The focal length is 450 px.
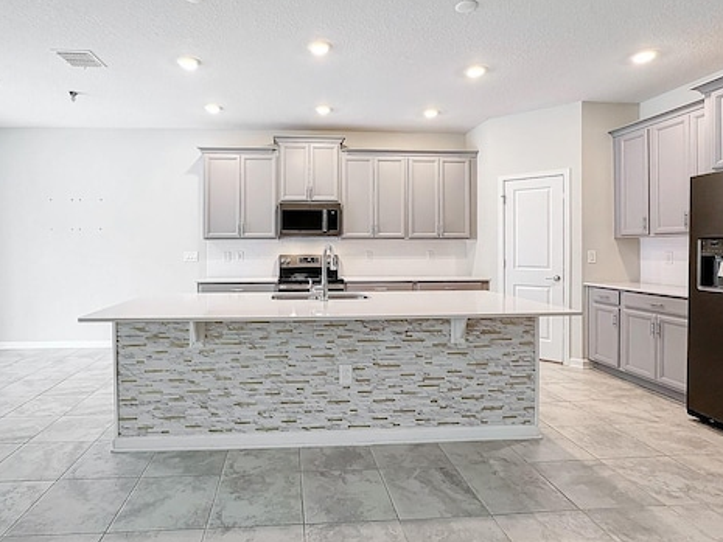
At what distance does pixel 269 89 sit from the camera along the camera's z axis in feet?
12.8

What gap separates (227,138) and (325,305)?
3.33 m

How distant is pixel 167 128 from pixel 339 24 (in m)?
3.21

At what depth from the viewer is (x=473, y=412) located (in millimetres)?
3018

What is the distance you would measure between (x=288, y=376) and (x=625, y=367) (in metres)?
3.09

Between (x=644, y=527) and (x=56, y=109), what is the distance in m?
5.61

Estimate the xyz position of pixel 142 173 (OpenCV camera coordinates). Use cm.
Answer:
(-266, -119, 514)

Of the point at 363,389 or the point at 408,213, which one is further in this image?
the point at 408,213

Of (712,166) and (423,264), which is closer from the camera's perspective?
(712,166)

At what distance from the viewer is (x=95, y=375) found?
4.11m

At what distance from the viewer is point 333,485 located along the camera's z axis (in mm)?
2347

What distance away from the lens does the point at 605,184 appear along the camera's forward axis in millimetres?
4678

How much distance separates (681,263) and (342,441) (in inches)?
138

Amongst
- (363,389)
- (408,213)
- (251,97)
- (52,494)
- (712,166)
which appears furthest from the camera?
(408,213)

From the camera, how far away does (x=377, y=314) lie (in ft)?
8.22

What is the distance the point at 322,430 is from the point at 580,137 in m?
3.75

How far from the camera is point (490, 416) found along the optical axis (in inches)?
120

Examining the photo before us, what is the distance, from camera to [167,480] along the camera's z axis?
7.62 feet

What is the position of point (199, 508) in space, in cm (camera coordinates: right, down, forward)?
(-76, 111, 208)

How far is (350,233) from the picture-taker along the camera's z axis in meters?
5.23

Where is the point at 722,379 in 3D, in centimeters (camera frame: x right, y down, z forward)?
(226, 68, 315)

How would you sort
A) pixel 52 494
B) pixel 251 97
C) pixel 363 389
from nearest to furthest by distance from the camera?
pixel 52 494
pixel 363 389
pixel 251 97

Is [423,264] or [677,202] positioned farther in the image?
[423,264]
